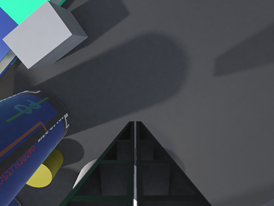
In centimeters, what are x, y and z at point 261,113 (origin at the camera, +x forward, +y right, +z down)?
(17.9, 14.0, 1.1)

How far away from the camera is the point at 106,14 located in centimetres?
14.6

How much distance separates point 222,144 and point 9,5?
25.1 cm

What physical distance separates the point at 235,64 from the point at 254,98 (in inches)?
1.80

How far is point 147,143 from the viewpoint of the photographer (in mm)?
74

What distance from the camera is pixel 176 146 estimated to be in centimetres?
19.5

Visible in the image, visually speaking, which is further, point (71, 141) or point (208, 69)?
point (71, 141)

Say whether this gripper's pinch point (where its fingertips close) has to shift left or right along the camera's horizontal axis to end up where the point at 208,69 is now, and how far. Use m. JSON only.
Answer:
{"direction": "right", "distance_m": 0.075}

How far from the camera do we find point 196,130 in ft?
0.613

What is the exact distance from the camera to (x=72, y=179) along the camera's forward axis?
0.214m

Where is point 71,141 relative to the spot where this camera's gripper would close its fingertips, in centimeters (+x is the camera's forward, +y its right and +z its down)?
(8.9, -7.9, 2.6)

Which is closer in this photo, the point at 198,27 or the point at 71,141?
the point at 198,27

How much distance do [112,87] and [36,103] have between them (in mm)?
72

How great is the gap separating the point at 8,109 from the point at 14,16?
7.6cm

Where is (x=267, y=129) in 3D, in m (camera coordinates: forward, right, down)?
(0.186, 0.153, 0.031)

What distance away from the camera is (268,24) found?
148 millimetres

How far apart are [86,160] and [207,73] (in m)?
0.178

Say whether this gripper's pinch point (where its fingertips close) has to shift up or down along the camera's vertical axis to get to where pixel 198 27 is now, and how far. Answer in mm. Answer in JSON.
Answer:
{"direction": "up", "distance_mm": 91}

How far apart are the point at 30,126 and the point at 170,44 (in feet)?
0.462

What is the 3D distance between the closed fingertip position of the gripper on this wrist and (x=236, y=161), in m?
0.171

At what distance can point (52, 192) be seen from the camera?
222 mm

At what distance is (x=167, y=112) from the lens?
0.180 metres

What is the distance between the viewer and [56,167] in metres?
0.185

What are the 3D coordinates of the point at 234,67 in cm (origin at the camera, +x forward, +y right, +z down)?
(16.2, 9.9, -3.7)
